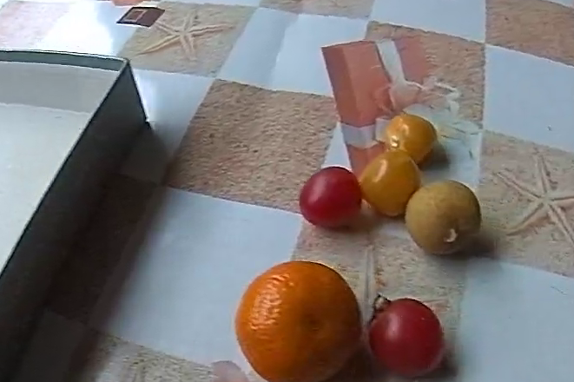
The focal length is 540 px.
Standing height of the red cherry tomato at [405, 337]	19 mm
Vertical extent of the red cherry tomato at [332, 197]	19 mm
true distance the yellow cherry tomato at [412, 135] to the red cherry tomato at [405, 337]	85 mm
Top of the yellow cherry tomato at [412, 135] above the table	17 mm
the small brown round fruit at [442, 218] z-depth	167 mm
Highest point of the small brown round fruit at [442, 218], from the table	25 mm
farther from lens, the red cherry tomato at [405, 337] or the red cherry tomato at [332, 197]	the red cherry tomato at [332, 197]
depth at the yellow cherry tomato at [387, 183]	184 mm
